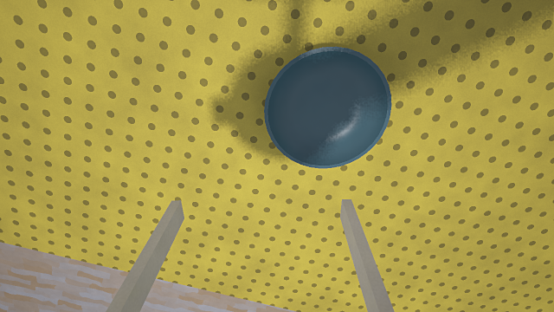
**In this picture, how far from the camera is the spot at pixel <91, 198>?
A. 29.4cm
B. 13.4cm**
A. 29.4cm

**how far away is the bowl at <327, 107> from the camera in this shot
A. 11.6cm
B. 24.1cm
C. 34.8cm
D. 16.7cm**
B. 24.1cm

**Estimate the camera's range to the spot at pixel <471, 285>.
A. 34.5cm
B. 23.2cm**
A. 34.5cm

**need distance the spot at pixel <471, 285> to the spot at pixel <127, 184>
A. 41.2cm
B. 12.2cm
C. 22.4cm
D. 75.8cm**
A. 41.2cm

